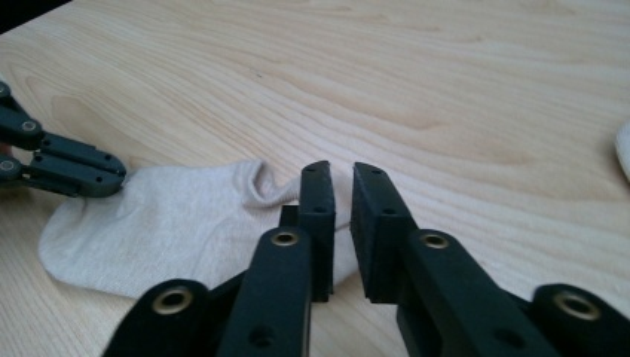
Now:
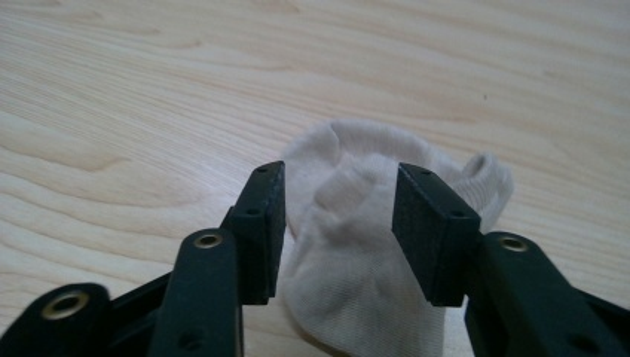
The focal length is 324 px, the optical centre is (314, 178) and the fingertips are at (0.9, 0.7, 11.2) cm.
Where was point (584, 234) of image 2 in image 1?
out of view
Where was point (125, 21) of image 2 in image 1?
[408, 21]
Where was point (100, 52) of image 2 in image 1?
[395, 44]
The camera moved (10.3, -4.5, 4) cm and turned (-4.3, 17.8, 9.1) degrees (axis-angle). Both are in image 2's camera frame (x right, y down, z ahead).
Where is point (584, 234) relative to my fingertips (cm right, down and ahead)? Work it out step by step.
Match in image 1: out of view, so can't triangulate
Depth ≈ 14.8 cm
Right of the camera ≈ 12.5 cm
Down from the camera ≈ 2.6 cm
Offset = (right, down, depth) - fingertips = (12.5, 2.6, 14.8) - (0.9, 0.7, 11.2) = (11.6, 1.9, 3.6) cm
If I closed now, would that point be between the fingertips? no
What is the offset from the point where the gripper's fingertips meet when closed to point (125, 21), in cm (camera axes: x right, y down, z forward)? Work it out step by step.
Match in image 1: (408, 21)
Lens distortion: small
With the camera's turn undone = (408, 21) rotated by (4.3, -17.8, -9.1) degrees = (279, -10)
Parallax in x = 279 - 125 = 154 px
Pixels from centre = 279 - 314 = -35 px
Depth = (focal length * move right - pixels from centre * move ahead) / parallax = (324 * 10.3 - (-35) * 4) / 154 = (3337.2 - (-140)) / 154 = 3477.2 / 154 = 22.6 cm
Right of the camera = (x - centre x) * depth / focal length = (125 - 314) * 22.6 / 324 = -13.2 cm
Down from the camera = (y - centre y) * depth / focal length = (21 - 178) * 22.6 / 324 = -11.0 cm
Offset = (right, down, depth) - fingertips = (-13.2, -11.0, 22.6) - (0.9, 0.7, 11.2) = (-14.1, -11.7, 11.4) cm
If I closed now, would that point be between the fingertips? no
